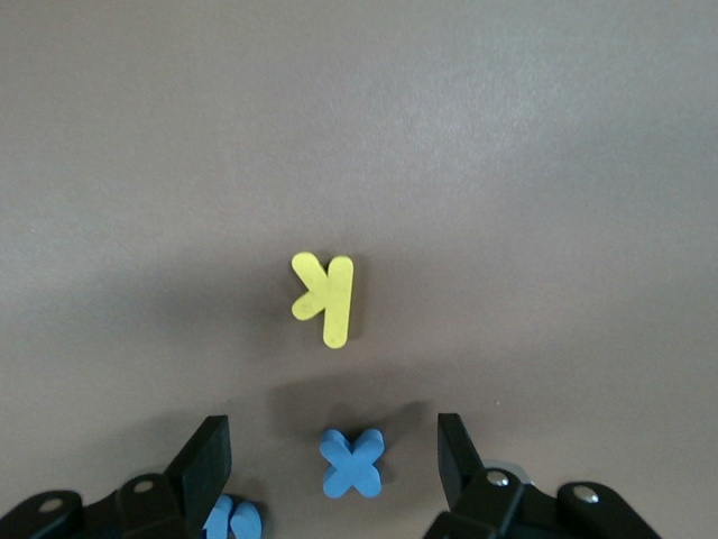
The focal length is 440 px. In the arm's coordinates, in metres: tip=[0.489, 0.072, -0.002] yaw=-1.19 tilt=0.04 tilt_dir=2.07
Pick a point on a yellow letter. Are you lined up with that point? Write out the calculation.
Yellow letter: pixel (330, 286)
Going straight down, the gripper lands at: (333, 427)
Offset right in the image ≈ 0.001 m
Offset up in the image ≈ 0.056 m
Image right, in the arm's axes = (cos(yaw), sin(yaw)) = (cos(-1.19), sin(-1.19)) = (0.372, -0.928)
Image up, in the arm's axes = (-sin(yaw), cos(yaw)) = (0.928, 0.372)
Move = offset right × image right + offset up × image up = 0.001 × (0.372, -0.928) + 0.056 × (0.928, 0.372) = (0.052, 0.020) m
Target = tip + move = (0.489, 0.072) + (0.052, 0.020) = (0.541, 0.092) m
Length of the move = √(0.052² + 0.020²) = 0.056 m
Lined up (within 0.02 m)? 0.056 ≥ 0.02, so no
